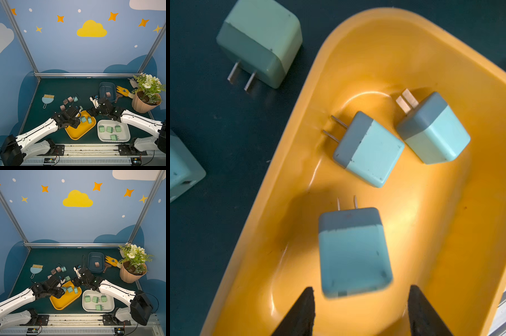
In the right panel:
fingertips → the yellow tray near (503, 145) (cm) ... 14.1
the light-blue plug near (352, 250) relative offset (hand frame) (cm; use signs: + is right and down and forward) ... [-0.5, -0.8, 1.3]
